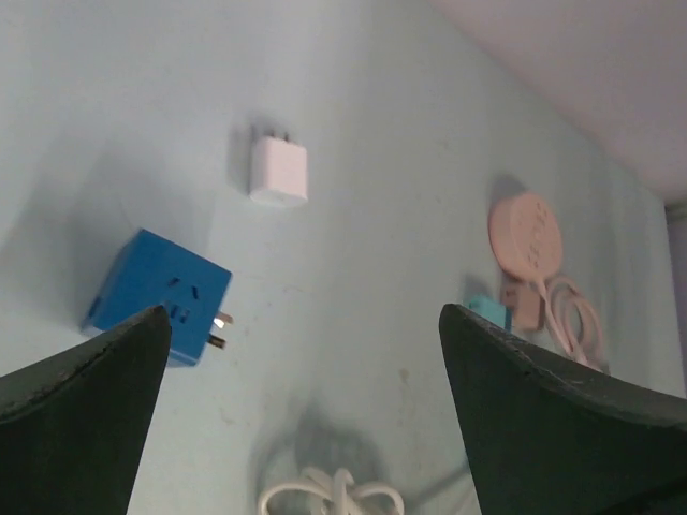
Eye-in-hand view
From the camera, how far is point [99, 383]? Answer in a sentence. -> From where the picture was taken, point [99, 383] is about 95 mm away.
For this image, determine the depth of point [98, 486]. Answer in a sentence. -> Relative to the camera, point [98, 486] sits at a depth of 94 mm.
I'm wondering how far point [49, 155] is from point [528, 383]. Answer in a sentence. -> The real-world distance between point [528, 383] and point [49, 155] is approximately 299 mm.
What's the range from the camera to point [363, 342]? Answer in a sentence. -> Point [363, 342] sits 393 mm from the camera.
